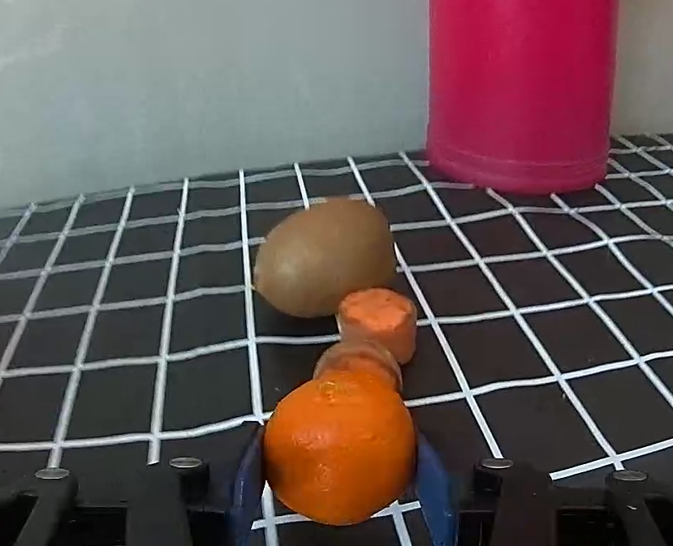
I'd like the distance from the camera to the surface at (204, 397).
It's 22.7 centimeters away.
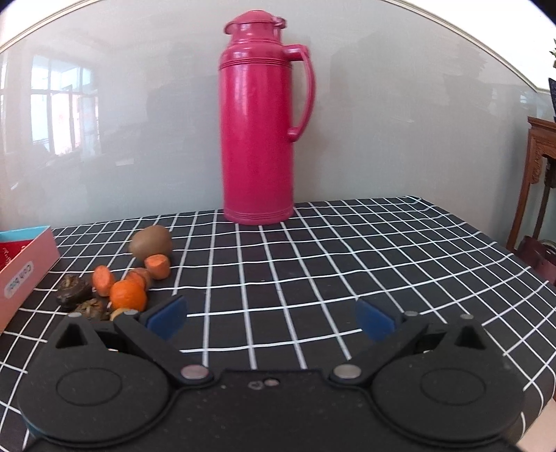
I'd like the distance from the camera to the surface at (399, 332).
It's 7.2 centimeters away.
